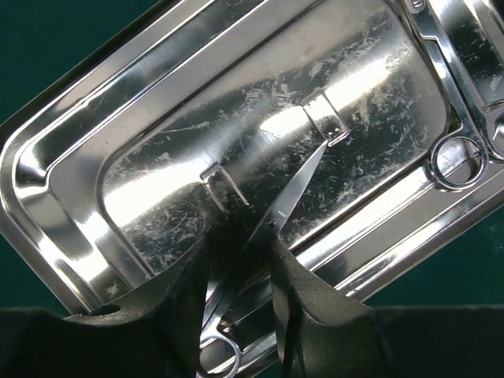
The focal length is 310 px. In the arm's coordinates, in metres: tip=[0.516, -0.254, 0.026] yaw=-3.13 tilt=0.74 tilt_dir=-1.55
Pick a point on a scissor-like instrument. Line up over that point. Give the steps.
Scissor-like instrument: pixel (273, 220)
Where the gripper would land: (240, 240)
Gap right in the image ≈ 0.017 m
Gap up in the image ≈ 0.010 m
Image right, in the arm's axes = (cos(yaw), sin(yaw)) = (cos(-3.13), sin(-3.13)) = (-1.000, -0.012)
Image up, in the arm's axes = (-sin(yaw), cos(yaw)) = (0.012, -1.000)
Move = gap right × image right + gap up × image up = 0.017 × (-1.000, -0.012) + 0.010 × (0.012, -1.000) = (-0.017, -0.010) m
New position = tip + move = (0.516, -0.254) + (-0.017, -0.010) = (0.499, -0.264) m
Length of the move = √((-0.017)² + (-0.010)²) = 0.01972 m
Lined up to begin with (within 0.02 m)? 0.01972 < 0.02, so yes
